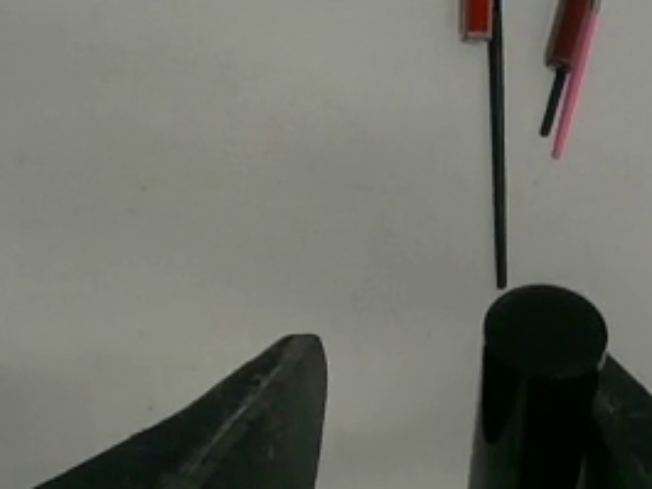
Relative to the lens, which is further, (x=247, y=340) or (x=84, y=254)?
(x=247, y=340)

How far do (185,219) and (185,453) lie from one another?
24.8 centimetres

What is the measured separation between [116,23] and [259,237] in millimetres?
89

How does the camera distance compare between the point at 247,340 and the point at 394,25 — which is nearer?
the point at 247,340

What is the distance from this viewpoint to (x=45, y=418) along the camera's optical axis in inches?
12.45

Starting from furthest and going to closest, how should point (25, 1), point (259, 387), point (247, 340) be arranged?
point (247, 340), point (25, 1), point (259, 387)

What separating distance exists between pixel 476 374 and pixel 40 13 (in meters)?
0.23

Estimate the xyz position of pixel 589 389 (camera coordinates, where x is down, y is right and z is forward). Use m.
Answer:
(0.015, 0.027, 0.096)

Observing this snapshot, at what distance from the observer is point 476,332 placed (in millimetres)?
430

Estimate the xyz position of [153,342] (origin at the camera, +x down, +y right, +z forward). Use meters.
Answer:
(0.033, -0.057, 0.337)

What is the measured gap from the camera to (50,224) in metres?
0.32

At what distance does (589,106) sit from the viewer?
1.561 feet

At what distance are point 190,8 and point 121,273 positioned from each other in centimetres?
9.4

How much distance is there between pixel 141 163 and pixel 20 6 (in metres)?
0.06

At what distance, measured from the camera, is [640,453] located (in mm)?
92

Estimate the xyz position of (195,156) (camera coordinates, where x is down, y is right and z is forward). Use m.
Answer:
(-0.031, -0.044, 0.345)

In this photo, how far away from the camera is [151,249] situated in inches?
13.23

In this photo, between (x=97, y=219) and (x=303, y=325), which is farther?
(x=303, y=325)

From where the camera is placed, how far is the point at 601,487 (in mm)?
103

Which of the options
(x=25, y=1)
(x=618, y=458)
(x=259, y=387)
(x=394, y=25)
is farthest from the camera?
(x=394, y=25)

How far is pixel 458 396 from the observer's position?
1.393 feet

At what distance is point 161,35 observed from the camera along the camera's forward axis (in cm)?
33.6

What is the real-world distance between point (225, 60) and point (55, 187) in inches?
3.02
